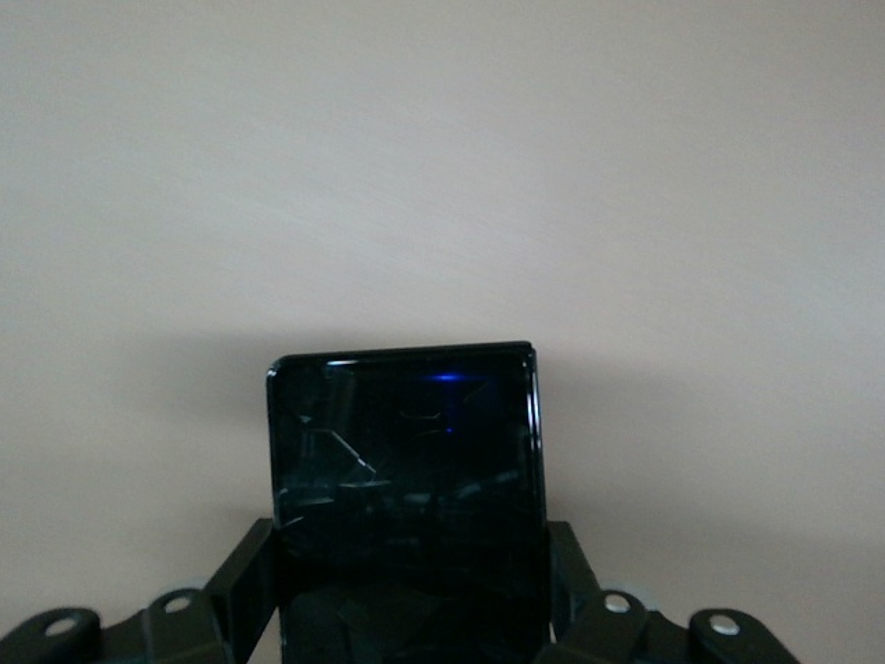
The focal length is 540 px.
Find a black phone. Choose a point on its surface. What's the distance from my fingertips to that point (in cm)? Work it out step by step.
Where the fingertips would meet: at (413, 540), depth ≈ 16.4 cm
Black phone: at (407, 466), depth ≈ 13.2 cm
Ahead = object depth - fingertip depth = 13.2 - 16.4 = -3.2 cm
Right of the fingertips ≈ 0.1 cm
Down from the fingertips ≈ -3.1 cm
Distance = √(ahead² + right² + down²) = √((-3.2)² + 0.1² + (-3.1)²) = 4.5 cm
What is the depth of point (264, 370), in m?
0.195
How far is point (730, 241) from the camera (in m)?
0.200
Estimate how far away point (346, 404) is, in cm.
13.3
